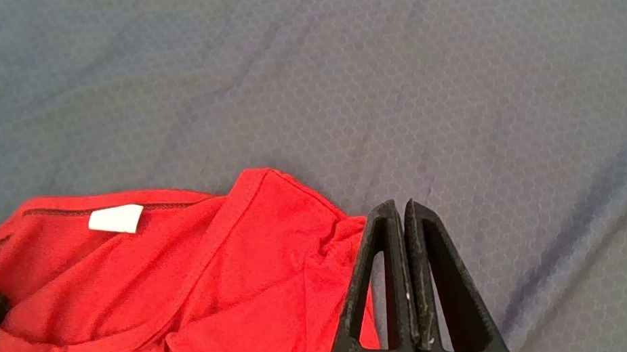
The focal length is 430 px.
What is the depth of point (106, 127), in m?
0.273
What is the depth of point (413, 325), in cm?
9.1
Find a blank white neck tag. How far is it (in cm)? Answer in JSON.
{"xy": [116, 218], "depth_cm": 24.3}
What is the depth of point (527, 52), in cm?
27.0
